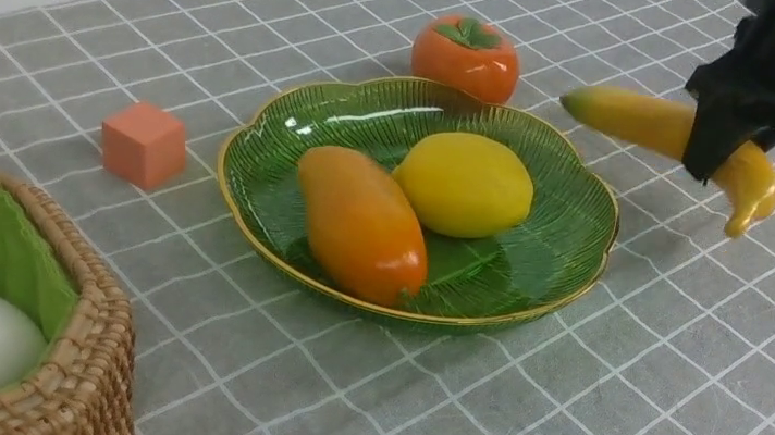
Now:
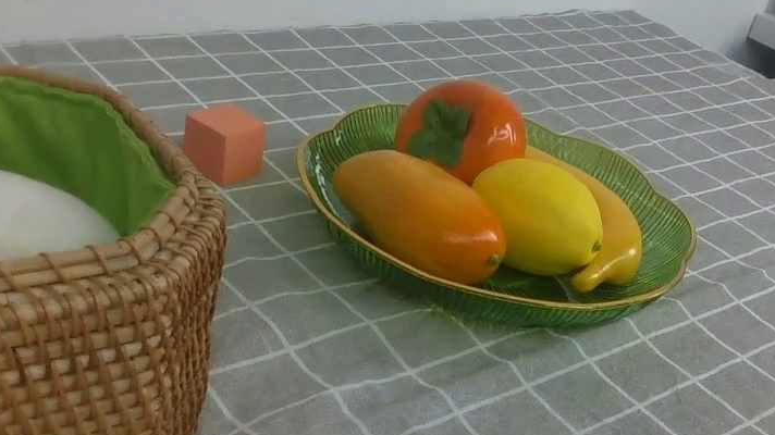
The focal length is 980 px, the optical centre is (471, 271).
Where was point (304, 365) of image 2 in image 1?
[234, 399]
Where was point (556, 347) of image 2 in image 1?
[482, 352]
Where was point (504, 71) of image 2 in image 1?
[437, 9]
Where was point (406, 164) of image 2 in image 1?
[328, 172]
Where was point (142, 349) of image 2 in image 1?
out of view
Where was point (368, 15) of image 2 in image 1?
out of view
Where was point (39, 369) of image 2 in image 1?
out of view
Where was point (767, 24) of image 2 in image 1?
out of view
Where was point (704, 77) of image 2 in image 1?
out of view
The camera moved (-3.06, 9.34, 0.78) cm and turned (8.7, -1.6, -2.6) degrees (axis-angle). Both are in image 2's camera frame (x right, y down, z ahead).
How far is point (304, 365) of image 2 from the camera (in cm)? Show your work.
Same point in image 1: (234, 399)
Lens distortion: small
With the camera's turn undone = (234, 399) rotated by (-8.7, 1.6, 2.6) degrees = (247, 542)
Shift in y = 542 − 365 = 177 px
Pixels from centre = 542 − 271 = 271 px
Depth = (focal length × move down − pixels from centre × move ahead) / shift = (980 × 9.34 − 271 × 0.78) / 177 = (9153.2 − 211.38) / 177 = 8941.82 / 177 = 50.5 cm
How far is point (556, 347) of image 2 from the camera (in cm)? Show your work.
Same point in image 1: (482, 352)
Lens distortion: small
With the camera's turn undone = (482, 352) rotated by (-8.7, 1.6, 2.6) degrees = (503, 506)
Shift in y = 506 − 347 = 159 px
Pixels from centre = 506 − 271 = 235 px
Depth = (focal length × move down − pixels from centre × move ahead) / shift = (980 × 9.34 − 235 × 0.78) / 159 = (9153.2 − 183.3) / 159 = 8969.9 / 159 = 56.4 cm
